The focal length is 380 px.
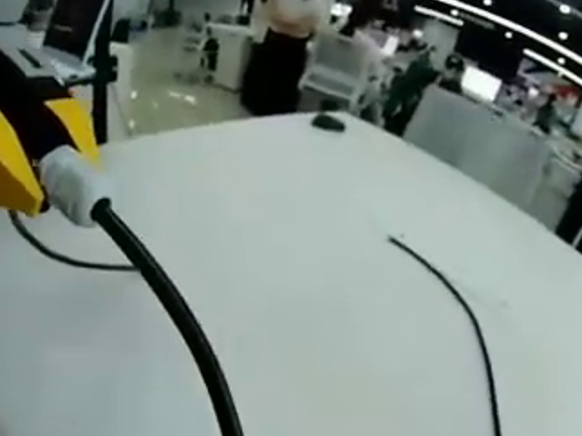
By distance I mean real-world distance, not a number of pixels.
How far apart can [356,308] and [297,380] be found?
13.6cm

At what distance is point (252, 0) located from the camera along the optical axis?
16.912 feet

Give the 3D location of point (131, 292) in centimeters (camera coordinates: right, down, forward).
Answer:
(-16.6, 7.4, 36.7)

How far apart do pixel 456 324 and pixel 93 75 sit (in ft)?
2.280

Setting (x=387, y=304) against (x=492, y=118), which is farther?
(x=492, y=118)

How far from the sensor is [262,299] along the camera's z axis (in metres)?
0.409

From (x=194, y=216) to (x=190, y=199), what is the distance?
0.046m

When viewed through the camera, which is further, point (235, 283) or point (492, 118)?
point (492, 118)

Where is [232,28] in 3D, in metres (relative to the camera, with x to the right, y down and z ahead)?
(-0.585, -2.159, 3.890)

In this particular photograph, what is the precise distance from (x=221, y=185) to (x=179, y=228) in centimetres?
15.0

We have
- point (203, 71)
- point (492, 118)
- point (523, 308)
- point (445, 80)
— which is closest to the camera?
point (523, 308)

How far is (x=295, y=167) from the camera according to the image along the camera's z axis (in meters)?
0.751

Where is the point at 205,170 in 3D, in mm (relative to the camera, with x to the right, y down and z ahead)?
(-146, -84, 648)

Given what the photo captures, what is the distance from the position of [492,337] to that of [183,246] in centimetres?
43.0

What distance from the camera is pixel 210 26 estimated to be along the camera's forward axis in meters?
4.105

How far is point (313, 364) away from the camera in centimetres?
34.8

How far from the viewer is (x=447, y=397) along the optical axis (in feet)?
1.148

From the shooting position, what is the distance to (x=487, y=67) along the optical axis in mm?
3056

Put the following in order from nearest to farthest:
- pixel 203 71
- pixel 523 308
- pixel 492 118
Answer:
pixel 523 308, pixel 492 118, pixel 203 71

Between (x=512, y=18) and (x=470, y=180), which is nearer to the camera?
(x=470, y=180)

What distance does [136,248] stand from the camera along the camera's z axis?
110mm

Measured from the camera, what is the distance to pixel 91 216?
0.111m

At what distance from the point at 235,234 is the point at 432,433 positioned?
1.123 ft
